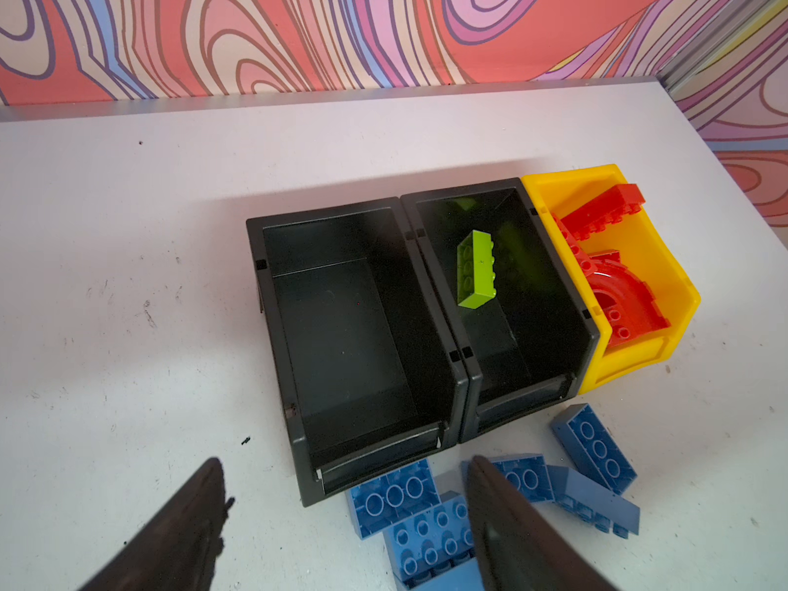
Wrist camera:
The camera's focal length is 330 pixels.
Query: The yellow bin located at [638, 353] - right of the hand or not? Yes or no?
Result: Yes
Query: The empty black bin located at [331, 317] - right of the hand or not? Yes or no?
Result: No
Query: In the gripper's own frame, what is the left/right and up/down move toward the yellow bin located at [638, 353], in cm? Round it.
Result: Move the gripper 27 cm right and 10 cm down.
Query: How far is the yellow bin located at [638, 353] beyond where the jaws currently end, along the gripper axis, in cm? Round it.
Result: About 18 cm.
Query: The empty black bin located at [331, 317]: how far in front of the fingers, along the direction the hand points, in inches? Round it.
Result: Looks like 8 in.
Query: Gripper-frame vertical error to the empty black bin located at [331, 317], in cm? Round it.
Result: You'd move 7 cm down.
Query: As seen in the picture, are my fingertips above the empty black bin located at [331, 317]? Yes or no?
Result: No.
